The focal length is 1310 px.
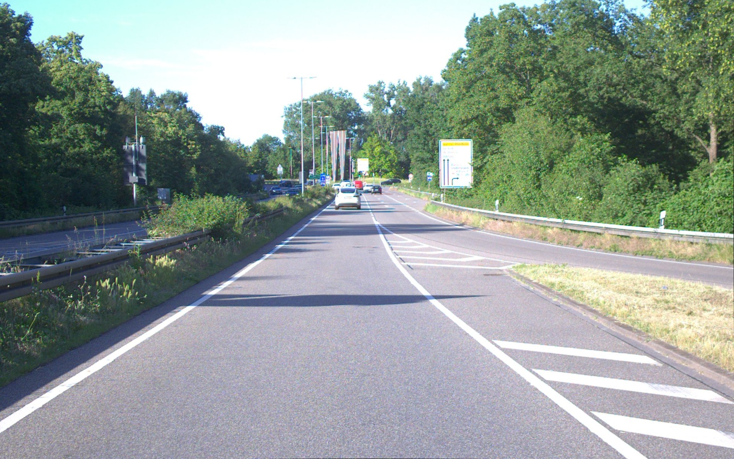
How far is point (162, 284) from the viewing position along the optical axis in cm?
2151

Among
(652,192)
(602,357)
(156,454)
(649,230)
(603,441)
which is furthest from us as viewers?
(652,192)

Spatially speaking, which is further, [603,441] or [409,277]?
[409,277]

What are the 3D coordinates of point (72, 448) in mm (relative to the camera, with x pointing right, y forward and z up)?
(-1839, 8255, -1399)

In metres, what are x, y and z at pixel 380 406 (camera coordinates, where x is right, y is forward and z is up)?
(0.12, 9.87, -1.36)

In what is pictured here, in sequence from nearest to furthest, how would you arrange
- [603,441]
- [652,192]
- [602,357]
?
1. [603,441]
2. [602,357]
3. [652,192]

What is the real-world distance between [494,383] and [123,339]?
505 centimetres

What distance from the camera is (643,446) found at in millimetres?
8292

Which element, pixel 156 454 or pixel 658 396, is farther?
pixel 658 396

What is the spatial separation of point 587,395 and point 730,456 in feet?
8.36

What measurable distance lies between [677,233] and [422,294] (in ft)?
60.5

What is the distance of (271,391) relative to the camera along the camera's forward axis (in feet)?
35.0

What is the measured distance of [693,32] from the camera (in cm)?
7353

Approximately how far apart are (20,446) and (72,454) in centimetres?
46

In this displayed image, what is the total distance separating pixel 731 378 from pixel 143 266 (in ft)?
36.9

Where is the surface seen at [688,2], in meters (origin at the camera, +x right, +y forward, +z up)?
(17.50, 70.72, 11.91)

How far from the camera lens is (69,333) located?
1452cm

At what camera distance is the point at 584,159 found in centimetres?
6122

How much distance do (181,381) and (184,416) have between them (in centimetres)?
181

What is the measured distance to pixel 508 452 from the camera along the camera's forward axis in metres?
8.16

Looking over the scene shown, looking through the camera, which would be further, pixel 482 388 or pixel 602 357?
pixel 602 357

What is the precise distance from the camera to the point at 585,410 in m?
9.81

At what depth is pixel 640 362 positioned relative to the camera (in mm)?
12694
